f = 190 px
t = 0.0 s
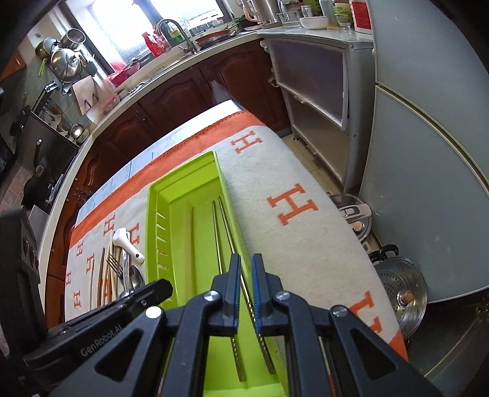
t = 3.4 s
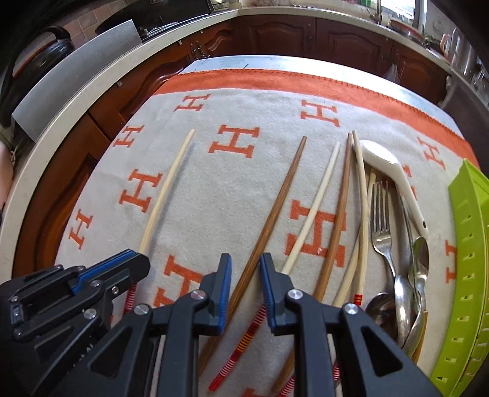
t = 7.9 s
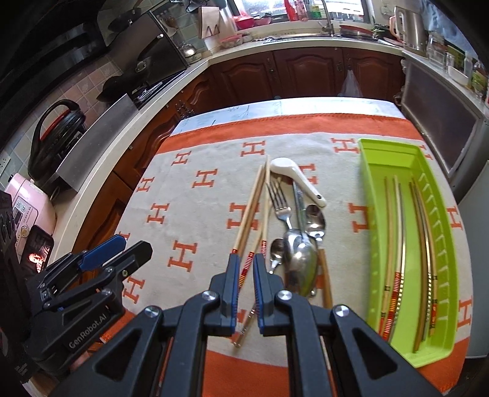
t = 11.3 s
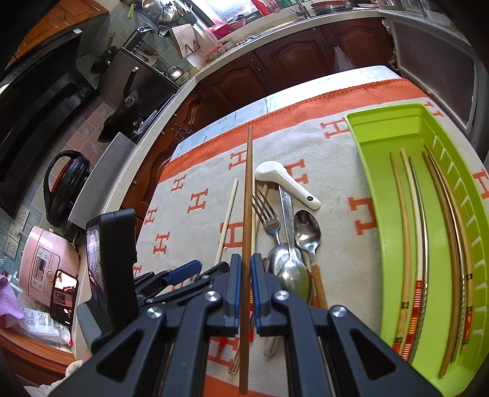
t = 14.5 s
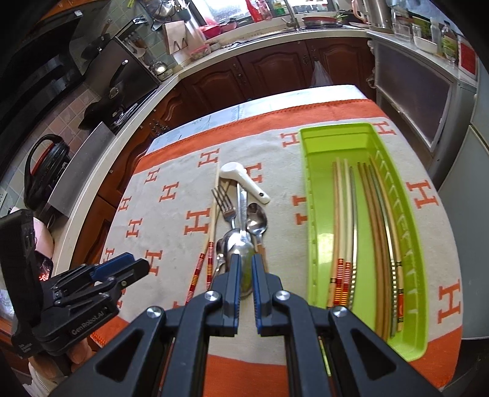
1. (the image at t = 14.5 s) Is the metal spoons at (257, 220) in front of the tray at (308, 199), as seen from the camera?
No.
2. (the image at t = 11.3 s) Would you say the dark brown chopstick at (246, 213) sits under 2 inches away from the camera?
No.
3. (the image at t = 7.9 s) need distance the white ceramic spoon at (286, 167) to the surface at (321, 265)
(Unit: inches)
My estimate is 6.0 inches.
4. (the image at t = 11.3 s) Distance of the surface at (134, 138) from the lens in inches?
Estimated at 24.6 inches.
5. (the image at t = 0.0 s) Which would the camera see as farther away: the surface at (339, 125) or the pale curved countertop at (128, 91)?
The pale curved countertop at (128, 91) sits farther back.
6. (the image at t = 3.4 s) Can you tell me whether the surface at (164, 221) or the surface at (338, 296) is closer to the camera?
Closer: the surface at (338, 296)
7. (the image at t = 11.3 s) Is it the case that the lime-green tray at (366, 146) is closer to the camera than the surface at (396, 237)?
No.
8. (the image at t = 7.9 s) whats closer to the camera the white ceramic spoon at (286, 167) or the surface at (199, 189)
It's the white ceramic spoon at (286, 167).
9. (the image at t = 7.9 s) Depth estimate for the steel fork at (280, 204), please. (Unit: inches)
Approximately 10.3 inches.
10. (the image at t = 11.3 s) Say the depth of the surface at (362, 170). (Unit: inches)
I'd say 7.4 inches.
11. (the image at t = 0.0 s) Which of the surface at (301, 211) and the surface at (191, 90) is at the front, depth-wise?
It looks like the surface at (301, 211) is nearer.
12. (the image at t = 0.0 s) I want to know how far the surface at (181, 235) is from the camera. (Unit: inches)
I'd estimate 9.8 inches.
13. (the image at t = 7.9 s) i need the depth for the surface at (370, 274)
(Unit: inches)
That's 6.9 inches.
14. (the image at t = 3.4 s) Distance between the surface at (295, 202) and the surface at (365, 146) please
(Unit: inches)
Estimated: 3.7 inches.
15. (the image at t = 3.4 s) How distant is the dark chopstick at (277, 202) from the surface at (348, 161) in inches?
Best guess: 3.2 inches.
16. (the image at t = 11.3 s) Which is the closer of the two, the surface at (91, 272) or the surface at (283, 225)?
That's the surface at (91, 272).
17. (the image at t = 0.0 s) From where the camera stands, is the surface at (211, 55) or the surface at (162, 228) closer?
It's the surface at (162, 228).
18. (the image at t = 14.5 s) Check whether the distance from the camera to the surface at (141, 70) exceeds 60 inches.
No.
